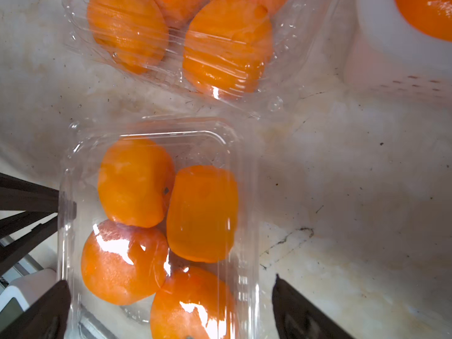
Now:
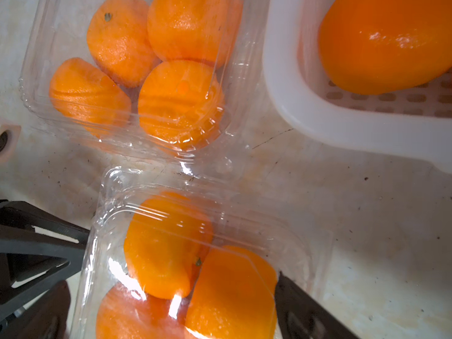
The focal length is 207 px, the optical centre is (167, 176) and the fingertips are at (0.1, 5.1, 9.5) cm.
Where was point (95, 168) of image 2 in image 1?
[116, 107]
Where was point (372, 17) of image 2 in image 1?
out of view
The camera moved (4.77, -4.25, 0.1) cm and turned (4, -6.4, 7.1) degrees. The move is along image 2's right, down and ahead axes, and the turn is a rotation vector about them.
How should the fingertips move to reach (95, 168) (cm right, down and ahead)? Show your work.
In image 1: (116, 107)
Lens distortion: small
Without the rotation = (116, 107) rotated by (-4, 6.4, -7.1) degrees = (134, 129)
Parallax in x = 134 − 95 = 39 px
Pixels from centre = 134 − 167 = -33 px
Depth = (focal length × move right − pixels from centre × move ahead) ÷ parallax = (207 × 4.77 − (-33) × 0.1) ÷ 39 = (987.39 − (-3.3)) ÷ 39 = 990.69 ÷ 39 = 25.4 cm
Right of the camera = (x − centre x) × depth ÷ focal length = (95 − 167) × 25.4 ÷ 207 = -8.8 cm
Down from the camera = (y − centre y) × depth ÷ focal length = (168 − 176) × 25.4 ÷ 207 = -1.0 cm
From the fingertips = (right, down, depth) − fingertips = (-8.8, -1.0, 25.4) − (0.1, 5.1, 9.5) = (-8.9, -6.1, 15.9) cm
Between the fingers? no
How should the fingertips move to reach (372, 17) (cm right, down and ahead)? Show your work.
In image 1: out of view, so can't triangulate
Depth ≈ 11.5 cm
Right of the camera ≈ 11.4 cm
Down from the camera ≈ -8.3 cm
From the fingertips = (right, down, depth) − fingertips = (11.4, -8.3, 11.5) − (0.1, 5.1, 9.5) = (11.3, -13.4, 2.0) cm
Between the fingers? no
